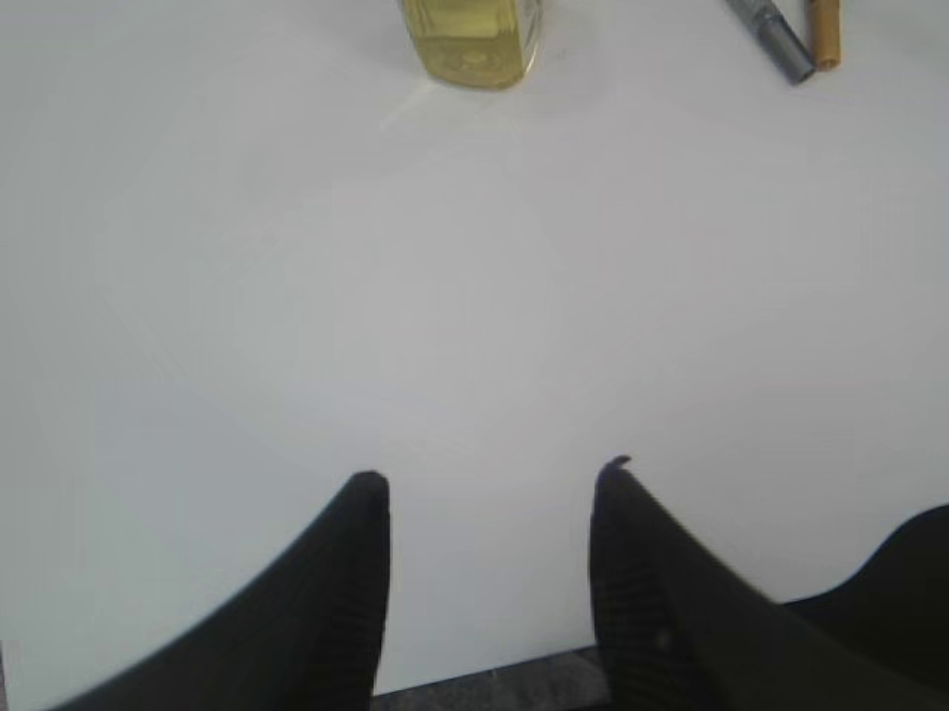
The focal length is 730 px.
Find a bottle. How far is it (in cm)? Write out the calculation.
Pixel: (472, 36)
Edges: (414, 45), (539, 45)
Size in pixels = 539 - 414 = 125 px
Physical size ≈ 6.6 cm
Distance from the camera = focal length * physical size / size in pixels = 730 * 6.6 / 125 = 38.5 cm
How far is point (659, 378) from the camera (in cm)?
35.3
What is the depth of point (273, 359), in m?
0.38
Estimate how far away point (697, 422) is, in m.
0.35
